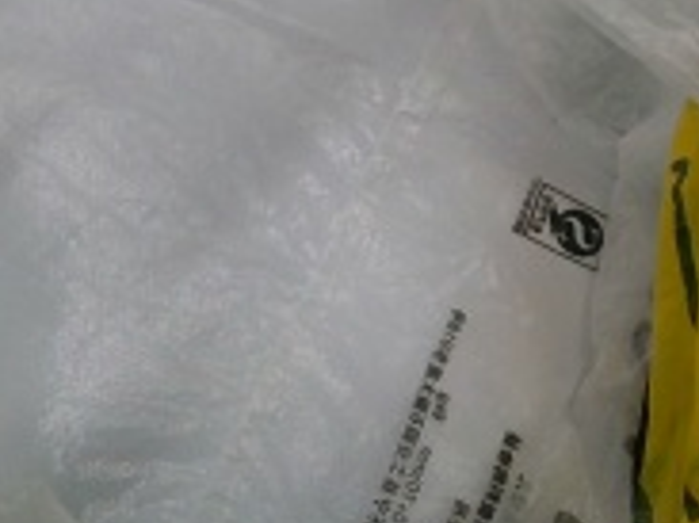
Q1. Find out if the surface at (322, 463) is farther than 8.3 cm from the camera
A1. yes

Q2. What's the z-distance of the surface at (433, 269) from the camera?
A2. 19.0 cm

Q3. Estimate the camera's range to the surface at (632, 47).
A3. 14.7 cm

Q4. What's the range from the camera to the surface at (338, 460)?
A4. 16.8 cm

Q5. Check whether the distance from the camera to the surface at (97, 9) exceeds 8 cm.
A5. yes

